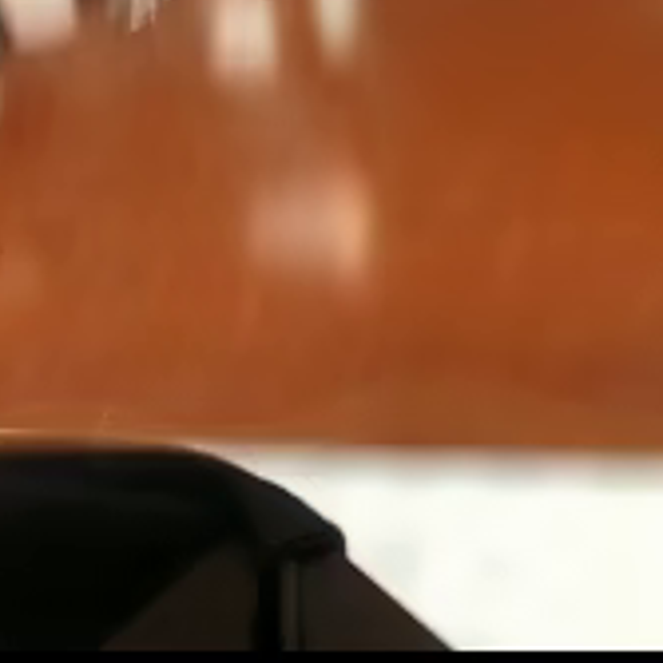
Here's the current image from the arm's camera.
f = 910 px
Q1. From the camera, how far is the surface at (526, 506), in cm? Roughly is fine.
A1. Somewhere near 67 centimetres.

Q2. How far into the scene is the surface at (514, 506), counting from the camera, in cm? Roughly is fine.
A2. Depth: 67 centimetres.

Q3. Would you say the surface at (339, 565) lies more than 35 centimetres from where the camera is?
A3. no

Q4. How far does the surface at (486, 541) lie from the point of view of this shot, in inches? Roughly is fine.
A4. The camera is 26 inches from the surface at (486, 541).

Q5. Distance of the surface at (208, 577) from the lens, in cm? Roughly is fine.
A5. Close to 15 centimetres.

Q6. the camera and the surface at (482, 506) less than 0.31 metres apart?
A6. no

